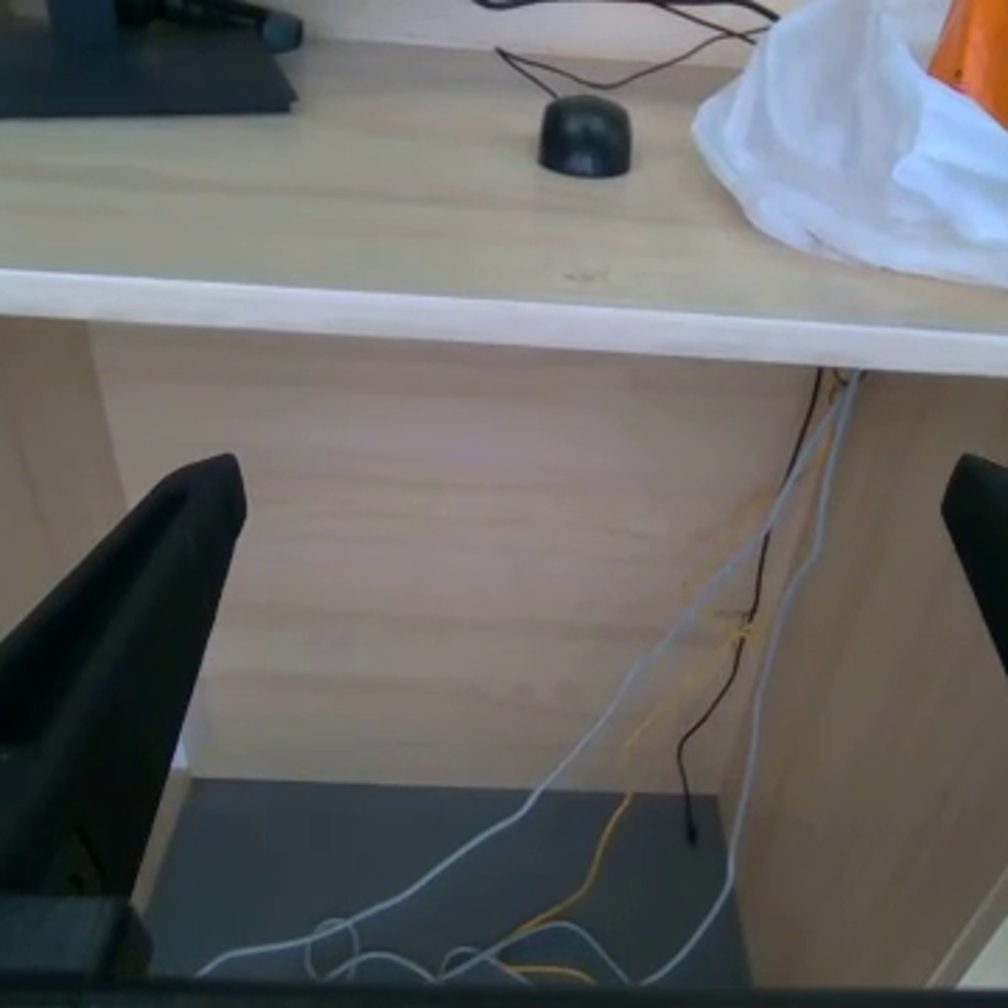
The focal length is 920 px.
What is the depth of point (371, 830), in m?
1.213
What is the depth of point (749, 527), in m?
1.005
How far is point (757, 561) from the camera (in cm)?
102.7
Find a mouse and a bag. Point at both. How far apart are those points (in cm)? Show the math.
Mouse: at (586, 135), depth ≈ 48.9 cm
Bag: at (875, 169), depth ≈ 36.7 cm
Offset across the image ≈ 12.8 cm
Depth offset = 48.9 − 36.7 = 12.2 cm
Total distance = √(offset across the image² + depth offset²) = √(12.8² + 12.2²) = 17.7 cm
